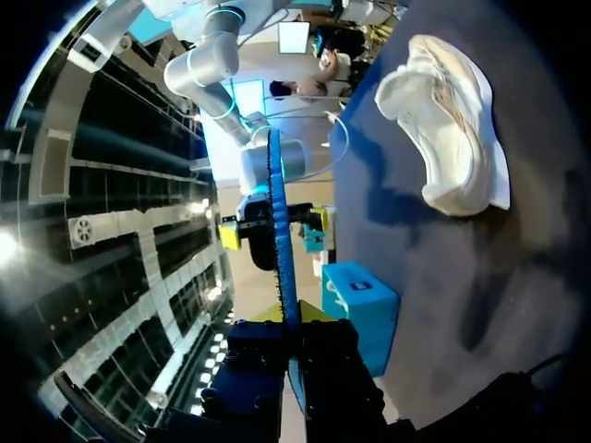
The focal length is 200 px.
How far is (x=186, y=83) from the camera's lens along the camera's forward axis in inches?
12.75

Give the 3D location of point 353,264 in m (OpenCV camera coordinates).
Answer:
(0.231, 0.149, 0.728)

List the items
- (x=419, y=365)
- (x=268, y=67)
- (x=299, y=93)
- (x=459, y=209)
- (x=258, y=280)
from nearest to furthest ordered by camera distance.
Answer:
(x=459, y=209), (x=419, y=365), (x=299, y=93), (x=268, y=67), (x=258, y=280)

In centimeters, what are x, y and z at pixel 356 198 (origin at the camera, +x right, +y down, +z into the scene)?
(23.5, -10.1, 69.7)

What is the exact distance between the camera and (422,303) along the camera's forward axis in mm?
315

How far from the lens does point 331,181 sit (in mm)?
2333

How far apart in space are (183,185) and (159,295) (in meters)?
3.498

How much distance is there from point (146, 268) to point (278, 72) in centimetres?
507.5

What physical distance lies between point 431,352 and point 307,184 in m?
2.223

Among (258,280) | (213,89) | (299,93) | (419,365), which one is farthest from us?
(258,280)

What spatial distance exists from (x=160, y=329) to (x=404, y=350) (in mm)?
5784

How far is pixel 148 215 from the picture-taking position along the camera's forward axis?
13.457 ft

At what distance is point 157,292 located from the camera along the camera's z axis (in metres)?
4.093

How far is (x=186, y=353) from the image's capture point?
4565mm

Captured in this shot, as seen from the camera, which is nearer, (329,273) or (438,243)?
(438,243)

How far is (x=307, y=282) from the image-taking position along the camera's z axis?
2.768 m

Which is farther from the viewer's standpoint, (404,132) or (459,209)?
(404,132)

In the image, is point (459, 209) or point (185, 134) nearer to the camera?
point (459, 209)

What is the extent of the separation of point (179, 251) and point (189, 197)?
1825 mm

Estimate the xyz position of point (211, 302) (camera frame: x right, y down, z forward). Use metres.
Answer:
(-3.205, 2.983, 6.765)

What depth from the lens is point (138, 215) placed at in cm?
377.1

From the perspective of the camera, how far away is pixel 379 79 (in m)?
0.377

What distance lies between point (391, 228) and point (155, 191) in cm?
576.8
